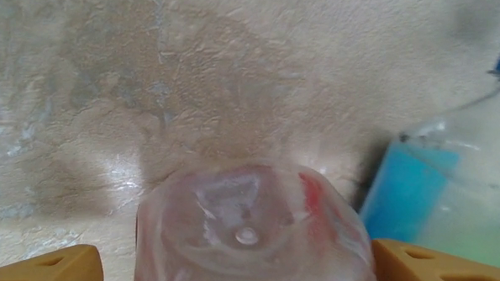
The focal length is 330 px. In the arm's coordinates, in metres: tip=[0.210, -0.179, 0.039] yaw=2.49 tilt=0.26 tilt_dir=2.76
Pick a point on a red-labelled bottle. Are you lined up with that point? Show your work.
Red-labelled bottle: at (252, 248)
Spot straight below the gripper: (213, 208)
Error right in the image ~ 0.001 m
Error up in the image ~ 0.016 m (as if seen from straight overhead; perspective puts the point's pixel below the landing spot)
Image right, in the arm's axes = (cos(yaw), sin(yaw)) = (cos(2.49), sin(2.49)) = (-0.795, 0.606)
Image up, in the arm's axes = (-sin(yaw), cos(yaw)) = (-0.606, -0.795)
Move = error right * image right + error up * image up = 0.001 * (-0.795, 0.606) + 0.016 * (-0.606, -0.795) = (-0.010, -0.012) m
New position = tip + move = (0.210, -0.179) + (-0.010, -0.012) = (0.200, -0.191) m
Length of the move = sqrt((-0.010)**2 + (-0.012)**2) = 0.016 m
Lined up (within 0.02 m)? 0.016 < 0.02, so yes
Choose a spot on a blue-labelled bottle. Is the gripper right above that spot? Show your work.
Blue-labelled bottle: at (407, 189)
Spot straight below the gripper: (213, 208)
Error right in the image ~ 0.079 m
Error up in the image ~ -0.001 m
Image right, in the arm's axes = (cos(yaw), sin(yaw)) = (cos(2.49), sin(2.49)) = (-0.795, 0.606)
Image up, in the arm's axes = (-sin(yaw), cos(yaw)) = (-0.606, -0.795)
Move = error right * image right + error up * image up = 0.079 * (-0.795, 0.606) + (-0.001) * (-0.606, -0.795) = (-0.062, 0.049) m
New position = tip + move = (0.210, -0.179) + (-0.062, 0.049) = (0.148, -0.130) m
Length of the move = sqrt((-0.062)**2 + 0.049**2) = 0.079 m
Lined up (within 0.02 m)? 0.079 >= 0.02, so no
